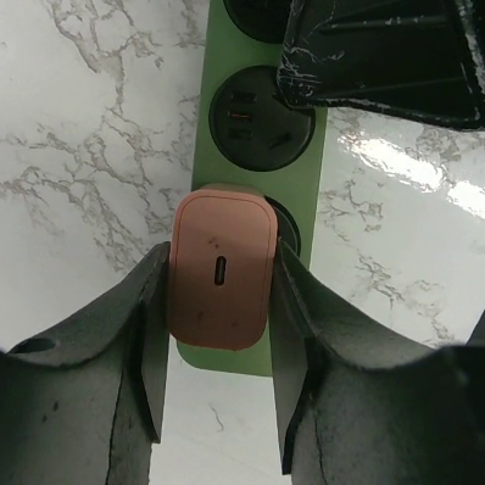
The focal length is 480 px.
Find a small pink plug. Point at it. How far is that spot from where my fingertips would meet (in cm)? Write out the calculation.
Where the fingertips would meet: at (220, 254), depth ≈ 14.9 cm
Small pink plug: at (221, 315), depth ≈ 12.7 cm
Forward = object depth - fingertip depth = 12.7 - 14.9 = -2.2 cm
Right of the fingertips ≈ 0.0 cm
Down from the fingertips ≈ 1.3 cm
Straight-line distance = √(forward² + right² + down²) = √((-2.2)² + 0.0² + 1.3²) = 2.6 cm
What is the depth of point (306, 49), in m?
0.14
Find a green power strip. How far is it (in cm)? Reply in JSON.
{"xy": [297, 162], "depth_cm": 16.7}
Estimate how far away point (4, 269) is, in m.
0.20
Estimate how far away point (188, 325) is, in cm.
12.8
